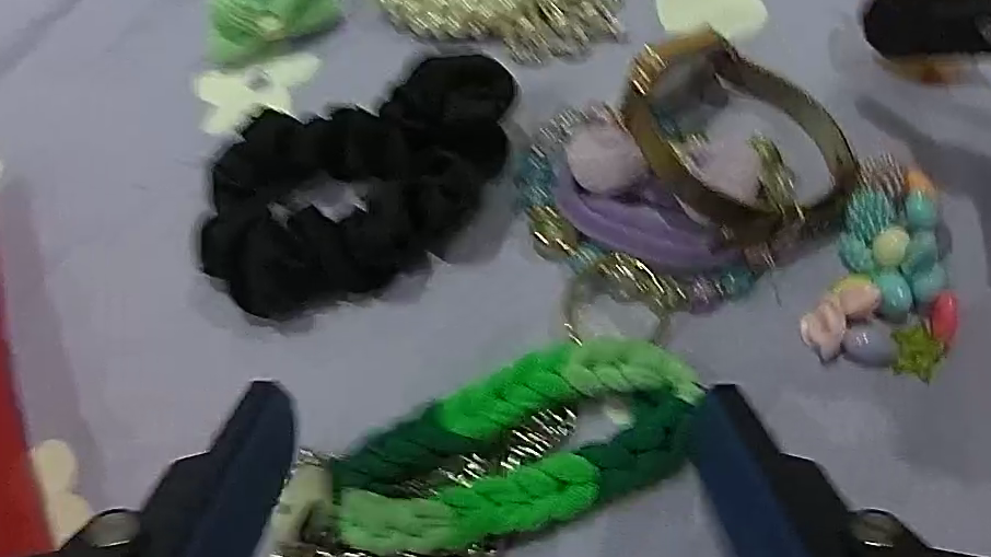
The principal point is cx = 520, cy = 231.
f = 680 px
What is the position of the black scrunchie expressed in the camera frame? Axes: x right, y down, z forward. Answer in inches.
(-0.7, -0.6, 6.4)

